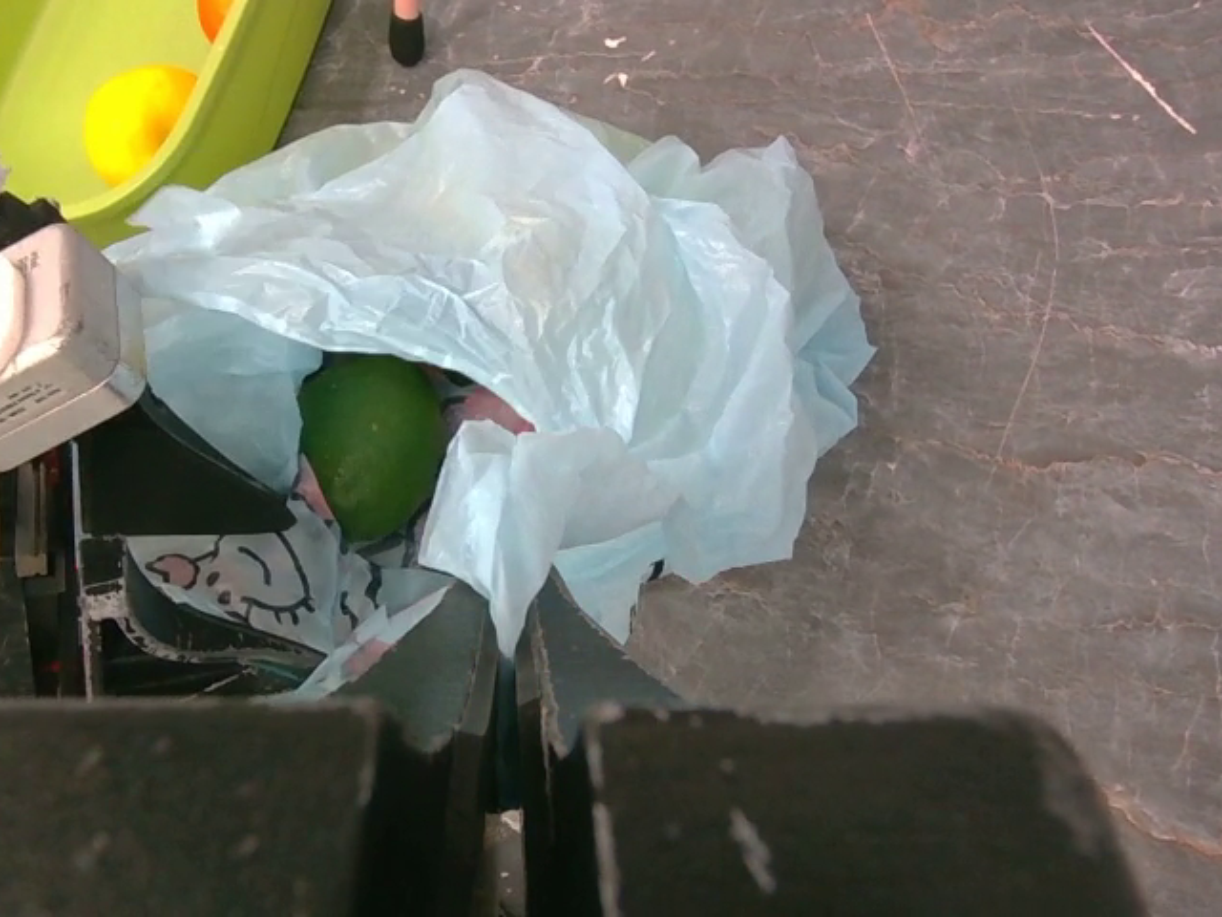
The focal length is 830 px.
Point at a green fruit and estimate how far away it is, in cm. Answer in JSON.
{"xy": [371, 411], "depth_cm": 33.9}
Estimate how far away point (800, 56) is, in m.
0.388
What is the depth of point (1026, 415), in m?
0.310
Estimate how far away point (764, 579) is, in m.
0.321
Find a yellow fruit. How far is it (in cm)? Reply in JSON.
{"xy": [136, 106], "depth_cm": 41.9}
